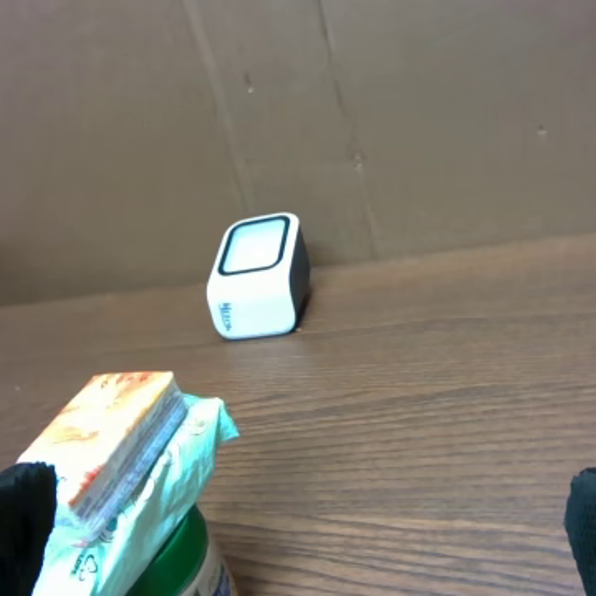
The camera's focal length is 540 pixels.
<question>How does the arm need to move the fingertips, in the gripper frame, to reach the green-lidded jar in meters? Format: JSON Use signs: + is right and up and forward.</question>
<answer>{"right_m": -0.06, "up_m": -0.13, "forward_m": 0.09}</answer>
